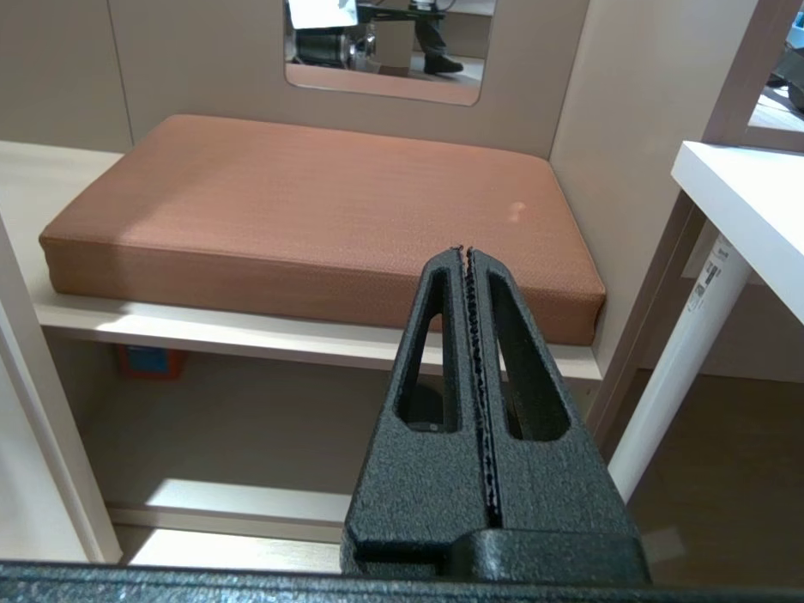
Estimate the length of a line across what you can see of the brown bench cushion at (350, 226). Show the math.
Actual size ≈ 66.5 cm
Endpoints: (75, 198), (587, 251)
Size in pixels = √((587 - 75)² + (251 - 198)²) = 515 px
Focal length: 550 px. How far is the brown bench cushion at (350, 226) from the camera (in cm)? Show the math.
Distance from the camera = focal length · actual size / size in pixels = 550 · 66.5 / 515 = 71.0 cm
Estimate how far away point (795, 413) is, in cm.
126.5
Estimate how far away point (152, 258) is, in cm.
65.0
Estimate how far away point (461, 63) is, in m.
0.940
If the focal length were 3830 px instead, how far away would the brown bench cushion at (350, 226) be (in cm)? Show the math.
Distance from the camera = focal length · actual size / size in pixels = 3830 · 66.5 / 515 = 494.6 cm
